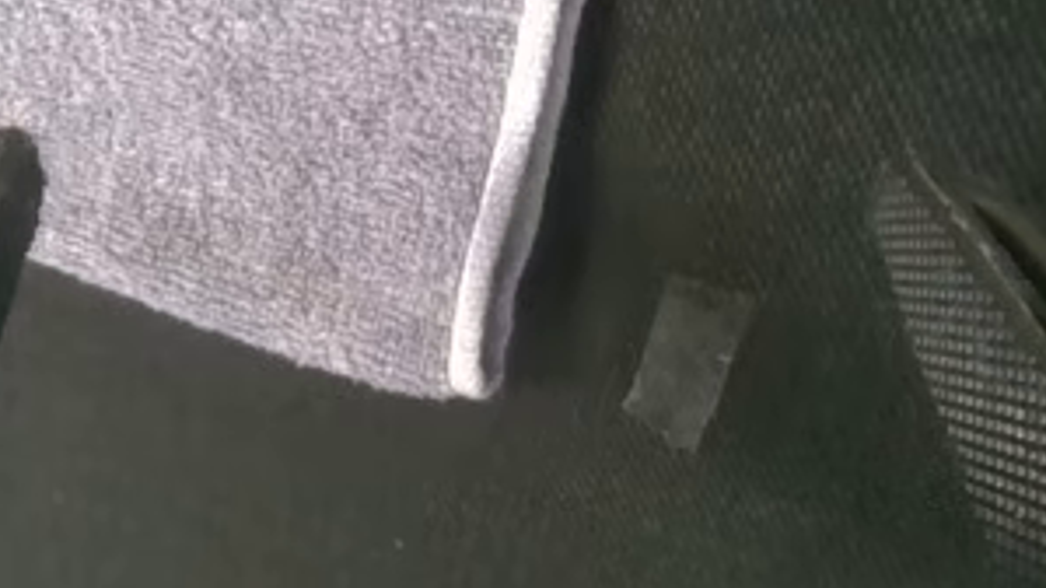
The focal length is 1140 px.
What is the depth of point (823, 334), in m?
0.18
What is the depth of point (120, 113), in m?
0.21
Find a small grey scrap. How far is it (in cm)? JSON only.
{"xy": [687, 358], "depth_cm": 18.8}
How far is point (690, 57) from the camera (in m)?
0.17
